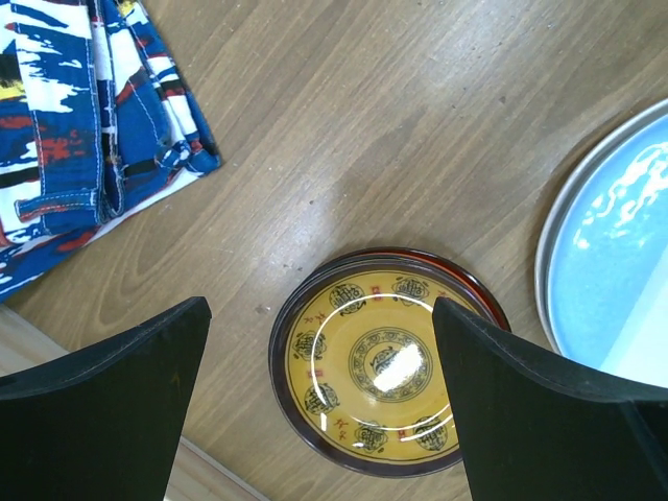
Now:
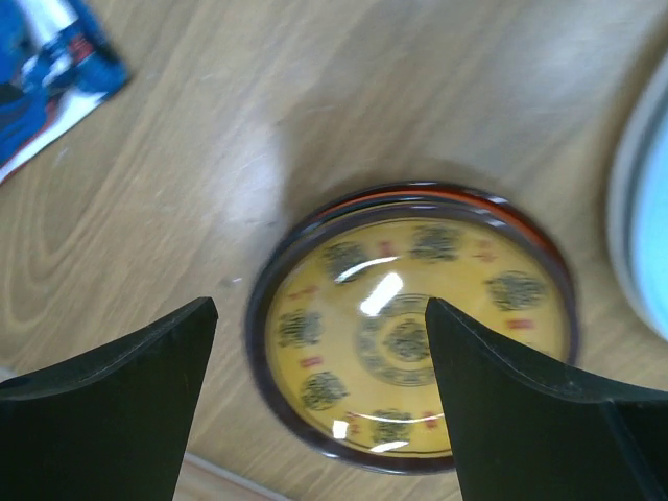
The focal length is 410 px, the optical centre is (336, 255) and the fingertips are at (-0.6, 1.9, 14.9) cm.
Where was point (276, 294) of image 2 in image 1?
[295, 316]
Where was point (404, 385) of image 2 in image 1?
[383, 401]
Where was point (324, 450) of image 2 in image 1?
[316, 448]
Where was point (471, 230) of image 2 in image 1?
[433, 283]
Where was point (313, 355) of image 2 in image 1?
[317, 368]
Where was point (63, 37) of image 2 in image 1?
[186, 139]
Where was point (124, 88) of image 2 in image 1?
[216, 170]
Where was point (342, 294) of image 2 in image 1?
[343, 322]
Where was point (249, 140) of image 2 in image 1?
[293, 210]
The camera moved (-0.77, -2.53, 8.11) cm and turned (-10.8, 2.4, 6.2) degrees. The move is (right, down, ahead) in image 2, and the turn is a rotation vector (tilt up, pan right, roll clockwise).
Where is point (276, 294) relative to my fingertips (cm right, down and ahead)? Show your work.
In image 1: (295, 316)
Lens distortion: small
With the camera's turn undone = (295, 316) rotated by (10.8, -2.4, -6.2) degrees = (281, 243)
Parallax in y = 243 - 294 = -51 px
Pixels from centre = 243 - 255 = -12 px
Depth = (focal length · move down - pixels from centre · move ahead) / parallax = (410 · (-2.53) - (-12) · 8.11) / (-51) = (-1037.3 - (-97.32)) / (-51) = -939.98 / (-51) = 18.4 cm
Right of the camera = (x - centre x) · depth / focal length = (276 - 336) · 18.4 / 410 = -2.7 cm
Down from the camera = (y - centre y) · depth / focal length = (294 - 255) · 18.4 / 410 = 1.8 cm
From the fingertips = (right, down, depth) - fingertips = (-2.7, 1.8, 18.4) - (-0.6, 1.9, 14.9) = (-2.1, -0.1, 3.5) cm
Between the fingers? no
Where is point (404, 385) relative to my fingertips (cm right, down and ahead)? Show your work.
In image 1: (383, 401)
Lens distortion: small
With the camera's turn undone = (383, 401) rotated by (10.8, -2.4, -6.2) degrees = (375, 314)
Parallax in y = 314 - 385 = -71 px
Pixels from centre = 314 - 255 = 59 px
Depth = (focal length · move down - pixels from centre · move ahead) / parallax = (410 · (-2.53) - 59 · 8.11) / (-71) = (-1037.3 - 478.49) / (-71) = -1515.79 / (-71) = 21.3 cm
Right of the camera = (x - centre x) · depth / focal length = (404 - 336) · 21.3 / 410 = 3.5 cm
Down from the camera = (y - centre y) · depth / focal length = (385 - 255) · 21.3 / 410 = 6.8 cm
From the fingertips = (right, down, depth) - fingertips = (3.5, 6.8, 21.3) - (-0.6, 1.9, 14.9) = (4.1, 4.9, 6.4) cm
Between the fingers? no
